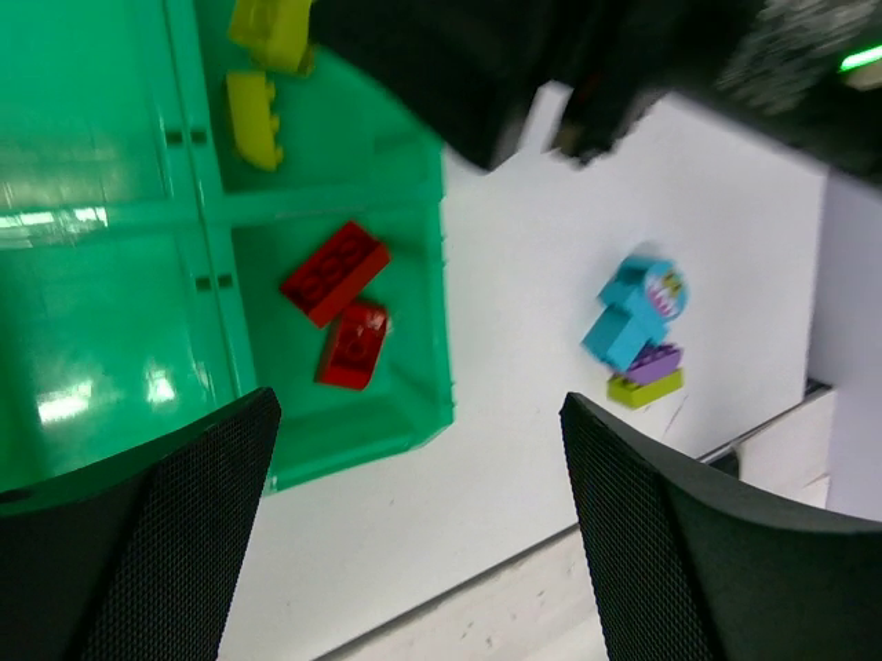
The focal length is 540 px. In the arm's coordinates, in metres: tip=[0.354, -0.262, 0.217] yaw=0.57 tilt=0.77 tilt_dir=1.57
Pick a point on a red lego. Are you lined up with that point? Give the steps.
Red lego: at (350, 260)
Spot straight below the gripper: (272, 282)
Gap right in the image ≈ 0.042 m
Gap up in the image ≈ 0.014 m
Image right, in the arm's axes = (cos(yaw), sin(yaw)) = (cos(0.57), sin(0.57)) = (0.842, 0.540)
Image up, in the arm's axes = (-sin(yaw), cos(yaw)) = (-0.540, 0.842)
Move = gap right · image right + gap up · image up = 0.042 · (0.842, 0.540) + 0.014 · (-0.540, 0.842) = (0.028, 0.034) m
Target = tip + move = (0.354, -0.262) + (0.028, 0.034) = (0.382, -0.228) m
Distance to move = √(0.028² + 0.034²) = 0.044 m
Lined up (within 0.02 m)? 0.044 ≥ 0.02, so no
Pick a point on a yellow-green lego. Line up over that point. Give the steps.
Yellow-green lego: at (623, 391)
Spot straight below the gripper: (272, 282)
Gap right in the image ≈ 0.295 m
Gap up in the image ≈ -0.116 m
Image right, in the arm's axes = (cos(yaw), sin(yaw)) = (cos(0.57), sin(0.57)) = (0.842, 0.540)
Image up, in the arm's axes = (-sin(yaw), cos(yaw)) = (-0.540, 0.842)
Move = gap right · image right + gap up · image up = 0.295 · (0.842, 0.540) + (-0.116) · (-0.540, 0.842) = (0.311, 0.062) m
Target = tip + move = (0.354, -0.262) + (0.311, 0.062) = (0.665, -0.200) m
Distance to move = √(0.311² + 0.062²) = 0.317 m
Already lined up (within 0.02 m)? 0.317 ≥ 0.02, so no
